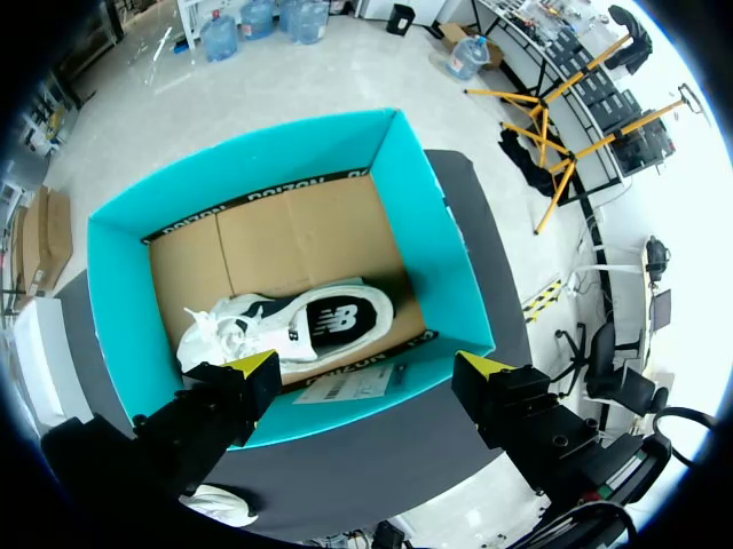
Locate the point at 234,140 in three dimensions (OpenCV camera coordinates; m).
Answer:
(-0.133, -0.129, 0.189)

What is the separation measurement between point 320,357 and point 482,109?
2208 millimetres

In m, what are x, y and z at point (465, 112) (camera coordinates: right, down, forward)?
(0.754, -1.223, 1.491)

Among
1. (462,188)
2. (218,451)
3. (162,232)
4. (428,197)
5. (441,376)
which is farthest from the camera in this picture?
(462,188)

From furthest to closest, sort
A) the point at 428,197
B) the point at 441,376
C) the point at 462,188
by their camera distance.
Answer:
the point at 462,188 → the point at 428,197 → the point at 441,376

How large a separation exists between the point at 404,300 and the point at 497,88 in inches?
104.04

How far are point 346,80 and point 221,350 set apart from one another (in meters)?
1.73

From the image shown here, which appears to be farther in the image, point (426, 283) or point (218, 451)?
point (426, 283)

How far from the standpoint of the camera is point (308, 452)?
0.30 metres

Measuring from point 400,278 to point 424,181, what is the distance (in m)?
0.16

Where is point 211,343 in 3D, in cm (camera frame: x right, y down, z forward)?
(-18.1, 8.5, 22.8)

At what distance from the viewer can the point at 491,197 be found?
142.1cm

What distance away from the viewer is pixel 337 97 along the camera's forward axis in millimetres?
1241

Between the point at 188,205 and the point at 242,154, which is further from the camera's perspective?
the point at 188,205

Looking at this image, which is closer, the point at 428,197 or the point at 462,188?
the point at 428,197

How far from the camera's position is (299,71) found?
120.2 centimetres

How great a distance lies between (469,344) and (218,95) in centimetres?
182.3

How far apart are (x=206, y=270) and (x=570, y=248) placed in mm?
2469

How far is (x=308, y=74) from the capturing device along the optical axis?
1.22 m

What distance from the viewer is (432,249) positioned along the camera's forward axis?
0.28m

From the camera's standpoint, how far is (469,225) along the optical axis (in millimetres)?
417

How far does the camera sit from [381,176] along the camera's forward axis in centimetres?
33.6

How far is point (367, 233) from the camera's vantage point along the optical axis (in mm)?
360
